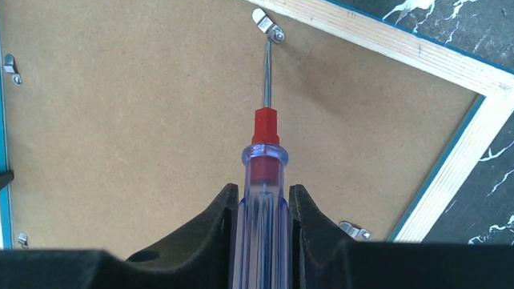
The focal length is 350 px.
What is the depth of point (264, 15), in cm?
19.3
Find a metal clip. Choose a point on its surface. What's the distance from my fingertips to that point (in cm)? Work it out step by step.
Where the fingertips would meet: at (264, 191), depth ≈ 14.9 cm
Metal clip: at (10, 62), depth ≈ 24.9 cm
Forward = object depth - fingertip depth = 24.9 - 14.9 = 10.0 cm
Right of the fingertips ≈ -19.0 cm
Down from the fingertips ≈ -8.1 cm
Total distance = √(forward² + right² + down²) = √(10.0² + (-19.0)² + (-8.1)²) = 22.9 cm
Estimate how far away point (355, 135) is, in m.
0.210
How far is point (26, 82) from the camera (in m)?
0.254
